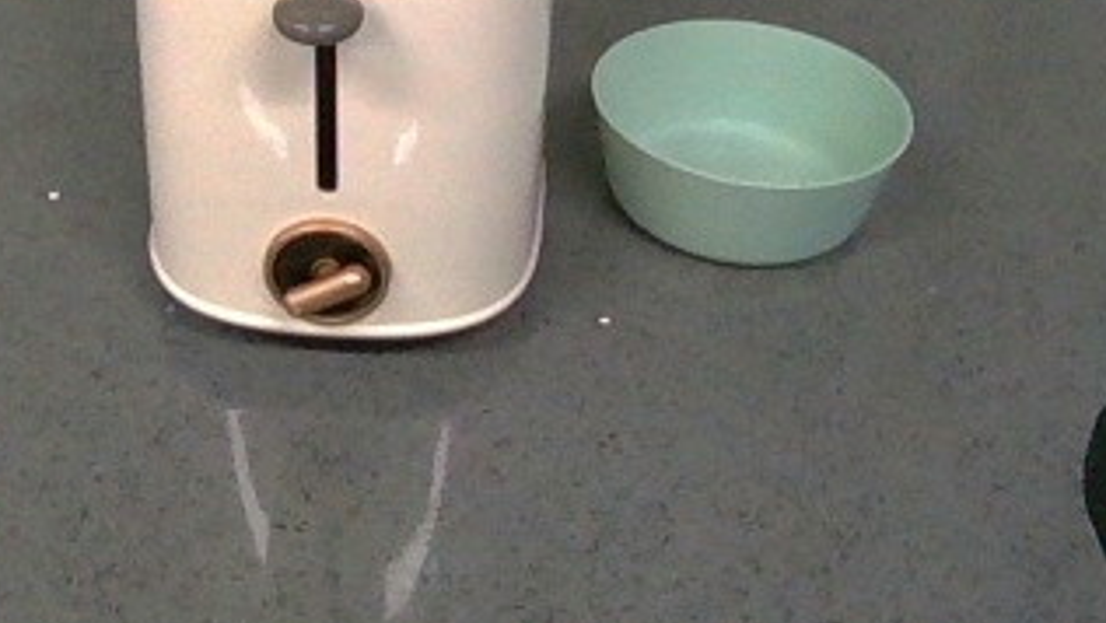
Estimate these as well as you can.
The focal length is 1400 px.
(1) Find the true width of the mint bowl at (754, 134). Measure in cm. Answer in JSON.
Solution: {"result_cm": 11.3}
